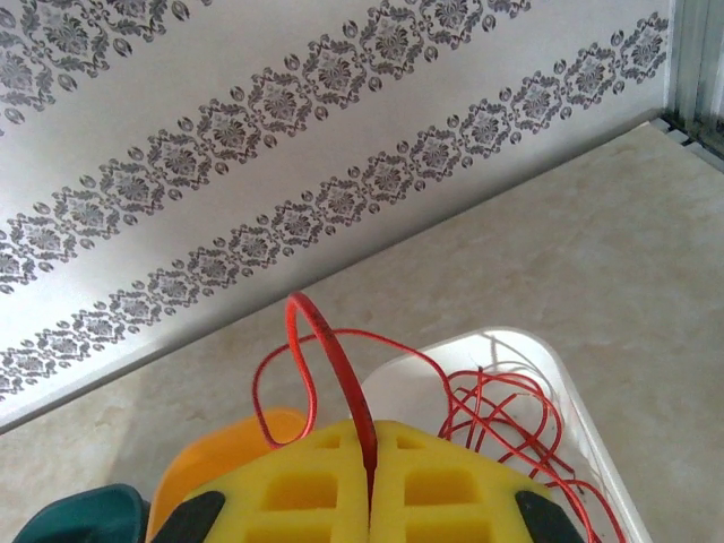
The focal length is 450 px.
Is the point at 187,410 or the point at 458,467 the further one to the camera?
the point at 187,410

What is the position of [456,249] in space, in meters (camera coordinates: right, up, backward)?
(0.105, 0.030, -0.495)

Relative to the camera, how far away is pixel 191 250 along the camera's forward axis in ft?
1.718

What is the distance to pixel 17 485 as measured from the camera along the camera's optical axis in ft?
1.842

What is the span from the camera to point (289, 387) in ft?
1.558

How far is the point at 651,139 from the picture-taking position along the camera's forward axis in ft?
1.553

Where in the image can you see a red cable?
(346, 377)

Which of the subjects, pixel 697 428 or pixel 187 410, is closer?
pixel 697 428

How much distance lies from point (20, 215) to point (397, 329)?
0.404m

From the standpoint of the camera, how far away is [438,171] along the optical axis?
514 mm

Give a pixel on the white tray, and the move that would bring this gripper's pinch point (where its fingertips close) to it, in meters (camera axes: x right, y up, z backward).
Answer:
(498, 337), offset (0.103, -0.012, -0.247)

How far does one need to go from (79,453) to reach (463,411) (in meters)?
0.485

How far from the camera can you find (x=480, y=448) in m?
0.351

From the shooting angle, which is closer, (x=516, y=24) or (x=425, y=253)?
(x=516, y=24)

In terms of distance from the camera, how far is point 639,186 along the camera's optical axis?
0.444 meters

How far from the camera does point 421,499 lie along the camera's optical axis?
0.072 meters

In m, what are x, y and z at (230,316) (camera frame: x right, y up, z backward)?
(-0.178, -0.054, -0.600)

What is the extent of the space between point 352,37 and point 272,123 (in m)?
0.110

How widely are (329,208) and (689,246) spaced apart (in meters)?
0.355
